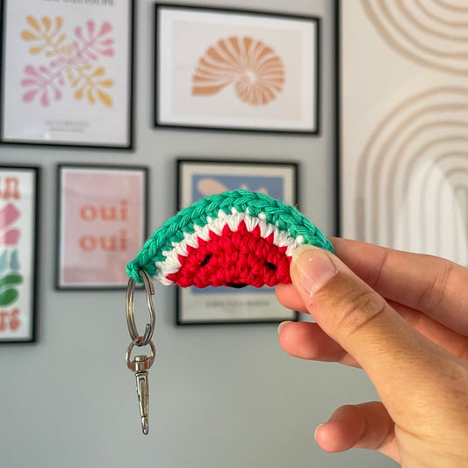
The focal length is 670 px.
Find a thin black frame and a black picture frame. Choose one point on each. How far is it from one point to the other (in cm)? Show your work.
Thin black frame: pixel (179, 206), depth: about 125.1 cm
Black picture frame: pixel (221, 182), depth: about 126.1 cm
Gap across the image: about 9.2 cm
Depth gap = 126.1 - 125.1 = 1.0 cm
Distance = sqrt(gap across the image^2 + depth gap^2) = sqrt(9.2^2 + 1.0^2) = 9.3 cm
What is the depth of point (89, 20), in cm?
122.4
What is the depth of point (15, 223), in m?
1.19
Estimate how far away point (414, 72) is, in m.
1.35
